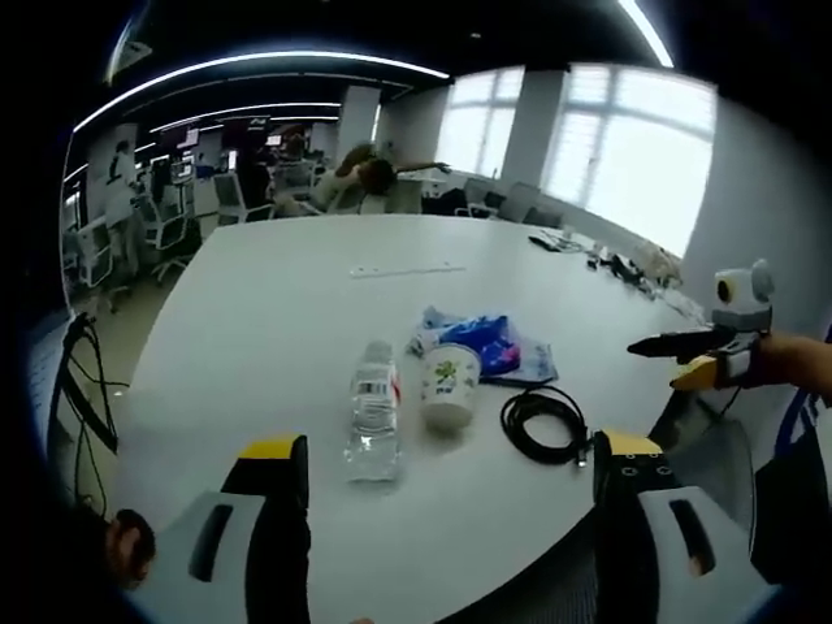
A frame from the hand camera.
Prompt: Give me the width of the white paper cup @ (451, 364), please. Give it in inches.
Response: About 2.1 in.

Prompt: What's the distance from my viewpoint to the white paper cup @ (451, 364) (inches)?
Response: The depth is 11.9 in.

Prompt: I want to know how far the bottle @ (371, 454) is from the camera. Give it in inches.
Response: 9.6 in.

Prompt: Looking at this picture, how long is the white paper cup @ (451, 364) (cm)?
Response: About 10.0 cm, I think.

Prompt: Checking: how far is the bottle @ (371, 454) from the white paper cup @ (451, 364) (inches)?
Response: Just about 5.1 in.

